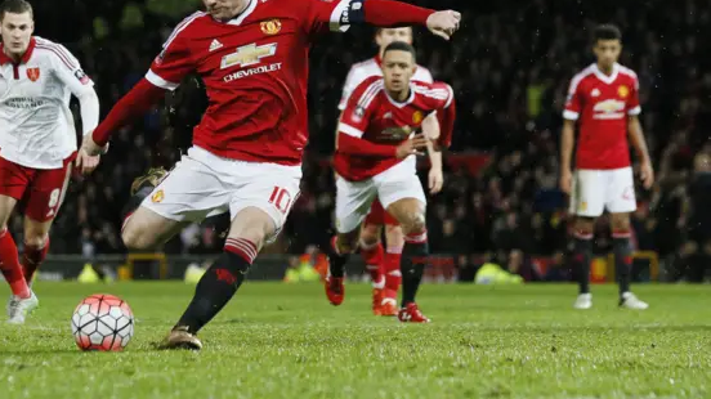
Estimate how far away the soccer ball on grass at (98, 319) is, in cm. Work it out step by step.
Edges: (70, 322), (134, 322)
Physical size: about 29.8 cm
Size in pixels = 134 - 70 = 64 px
Focal length: about 2790 px
Depth = focal length * physical size / size in pixels = 2790 * 29.8 / 64 = 1299.1 cm
